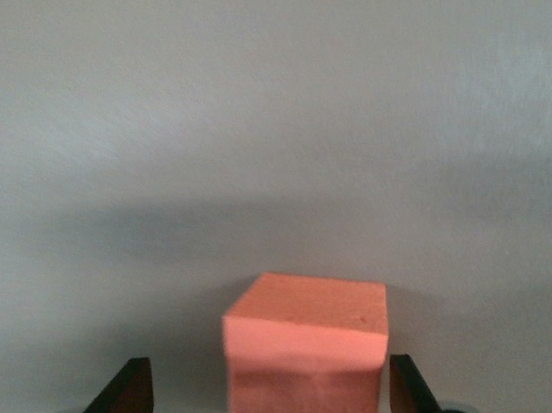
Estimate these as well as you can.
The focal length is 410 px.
**Question:** How far into the scene is the spot at (x=178, y=78), counting from the camera?
A) 183 mm B) 94 mm
**Answer:** A) 183 mm

**Question:** Tell me the distance between the spot at (x=295, y=412) and the spot at (x=222, y=216).
A) 145 mm B) 87 mm C) 239 mm
**Answer:** B) 87 mm

**Question:** Report the depth value at the spot at (x=511, y=186).
A) 79 mm B) 40 mm C) 158 mm
**Answer:** C) 158 mm

**Question:** Is the spot at (x=163, y=260) less than 380 mm out from the lens?
A) Yes B) No
**Answer:** A) Yes

**Question:** What's the range from the camera to the spot at (x=222, y=216)?
A) 395 mm B) 186 mm
**Answer:** B) 186 mm

**Question:** which one is more distant the spot at (x=295, y=412) or the spot at (x=339, y=258)
A) the spot at (x=339, y=258) B) the spot at (x=295, y=412)
**Answer:** A) the spot at (x=339, y=258)

